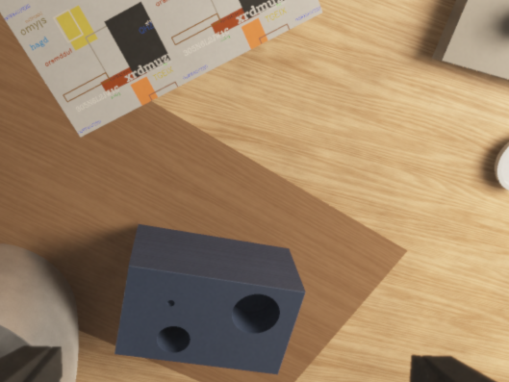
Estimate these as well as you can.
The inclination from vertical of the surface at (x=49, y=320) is 6 degrees.
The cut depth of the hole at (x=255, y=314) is 28 mm.
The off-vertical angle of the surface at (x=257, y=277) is 0 degrees.
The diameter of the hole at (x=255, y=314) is 38 mm.
